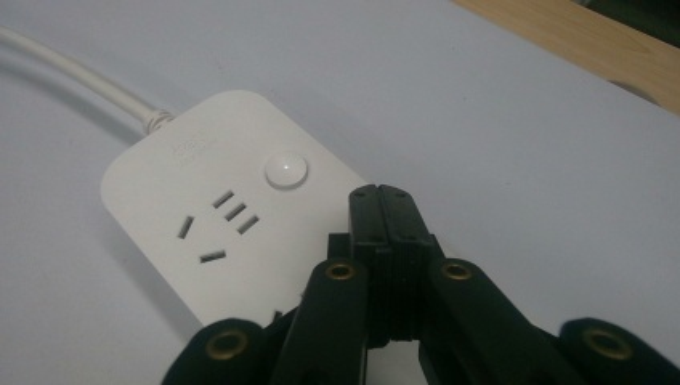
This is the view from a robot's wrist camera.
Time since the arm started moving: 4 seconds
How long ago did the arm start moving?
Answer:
4 seconds ago
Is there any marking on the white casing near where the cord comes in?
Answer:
Yes, there is a faint logo-like marking that is too pale to read.
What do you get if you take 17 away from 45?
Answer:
Taking 17 away from 45 leaves 28.
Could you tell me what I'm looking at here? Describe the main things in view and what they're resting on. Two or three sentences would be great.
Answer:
A white power strip with a cord, a round button and socket slots lies on a pale grey surface. A black two-fingered gripper reaches in from the bottom, its closed fingertips over the power strip. Some light wood shows in the top right corner.
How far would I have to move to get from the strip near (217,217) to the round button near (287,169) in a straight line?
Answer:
1.1 in
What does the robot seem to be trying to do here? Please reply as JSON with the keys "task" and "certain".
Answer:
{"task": "possibly pressing the button on the power strip", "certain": false}
